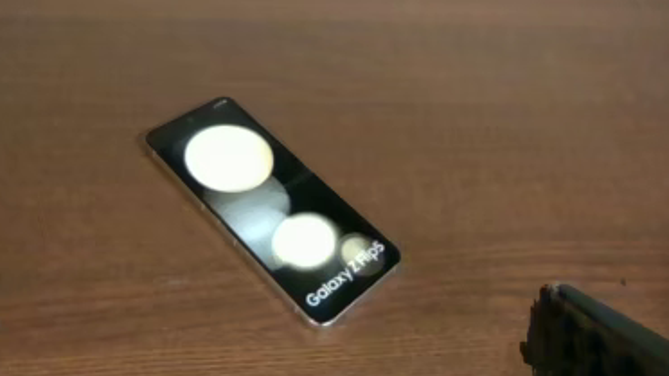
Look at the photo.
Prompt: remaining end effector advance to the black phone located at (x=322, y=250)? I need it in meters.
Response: around 0.191 meters

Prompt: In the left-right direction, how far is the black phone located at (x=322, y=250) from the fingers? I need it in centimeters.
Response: 3.1 centimeters right

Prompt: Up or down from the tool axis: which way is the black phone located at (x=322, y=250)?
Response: down

